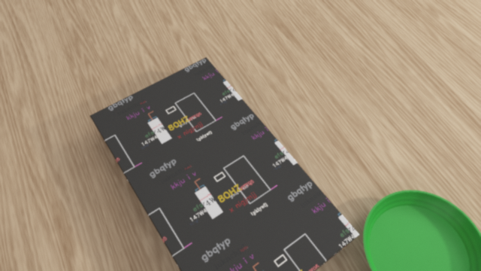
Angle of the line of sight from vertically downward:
31°
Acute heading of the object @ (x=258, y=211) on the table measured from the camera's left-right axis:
55°
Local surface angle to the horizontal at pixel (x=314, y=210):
0°
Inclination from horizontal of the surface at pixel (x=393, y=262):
0°
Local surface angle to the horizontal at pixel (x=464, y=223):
62°
